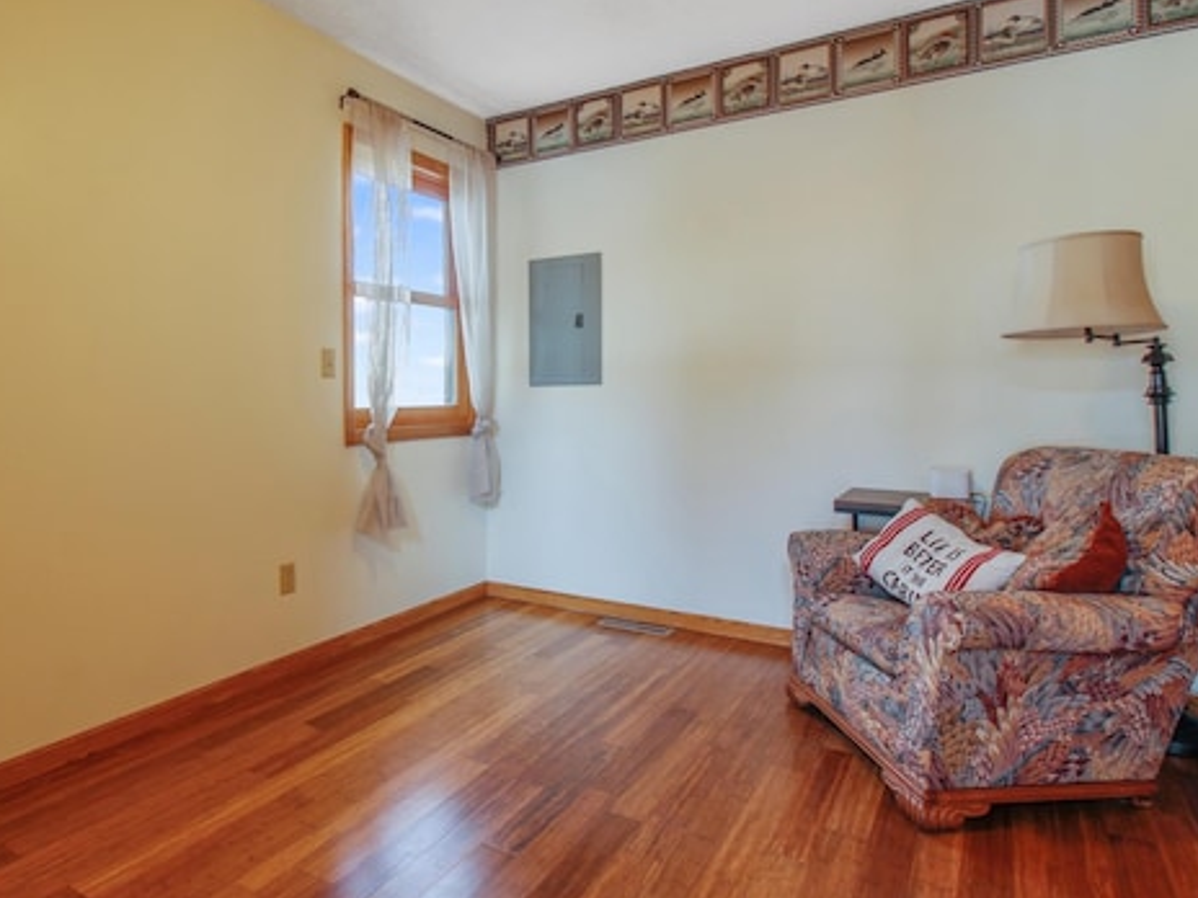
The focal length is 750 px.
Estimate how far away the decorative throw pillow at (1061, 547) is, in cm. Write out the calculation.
Edges: (1024, 551), (1129, 550)
Physical size ≈ 26.9 cm
Apparent size = √((1129 - 1024)² + (551 - 550)²) = 105 px
Depth = focal length × physical size / apparent size = 750 × 26.9 / 105 = 192.1 cm
